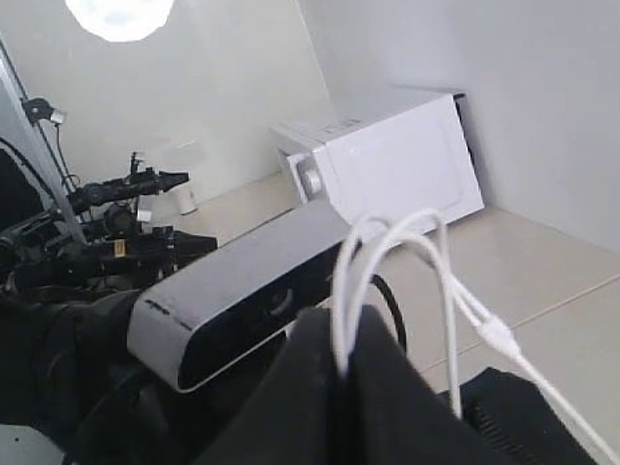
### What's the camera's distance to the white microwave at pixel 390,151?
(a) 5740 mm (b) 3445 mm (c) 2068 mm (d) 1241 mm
d

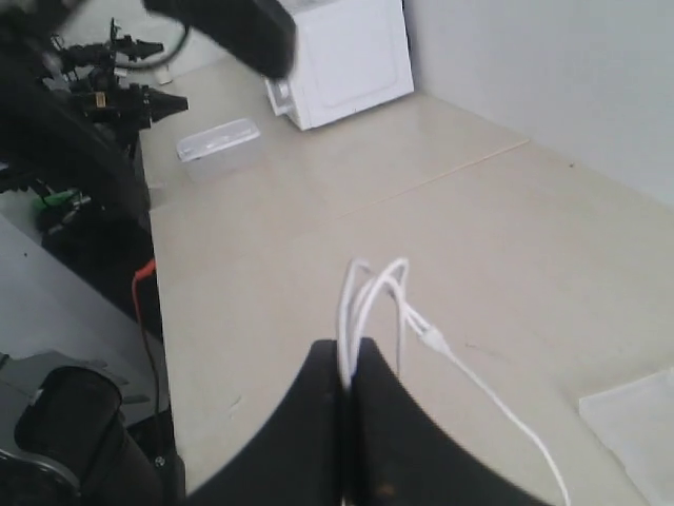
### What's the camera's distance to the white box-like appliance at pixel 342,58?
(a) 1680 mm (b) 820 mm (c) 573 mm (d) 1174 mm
d

